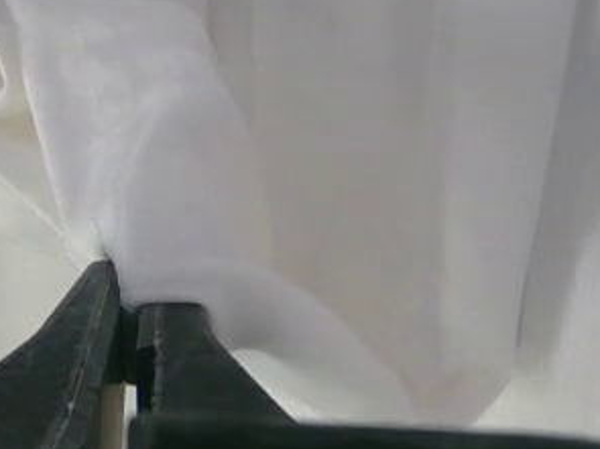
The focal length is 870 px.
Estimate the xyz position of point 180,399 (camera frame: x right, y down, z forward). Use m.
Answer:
(-0.012, 0.017, 0.086)

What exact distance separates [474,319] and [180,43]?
108mm

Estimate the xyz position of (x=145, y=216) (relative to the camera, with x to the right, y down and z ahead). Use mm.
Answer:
(-24, -1, 134)

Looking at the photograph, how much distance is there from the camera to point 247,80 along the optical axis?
0.244 metres

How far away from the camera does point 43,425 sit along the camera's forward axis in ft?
0.254

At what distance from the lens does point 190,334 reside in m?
0.107

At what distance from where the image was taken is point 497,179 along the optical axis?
21.6 centimetres

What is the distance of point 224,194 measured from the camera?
145mm

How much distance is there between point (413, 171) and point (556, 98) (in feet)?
0.129

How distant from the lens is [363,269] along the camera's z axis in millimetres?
244

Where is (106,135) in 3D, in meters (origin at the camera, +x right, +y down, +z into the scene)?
(-0.033, -0.015, 0.146)

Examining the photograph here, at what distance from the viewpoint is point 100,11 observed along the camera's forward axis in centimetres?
17.5

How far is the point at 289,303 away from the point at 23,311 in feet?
0.721

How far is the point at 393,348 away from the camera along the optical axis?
0.246m

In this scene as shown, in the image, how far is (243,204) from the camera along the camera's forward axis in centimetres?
14.7
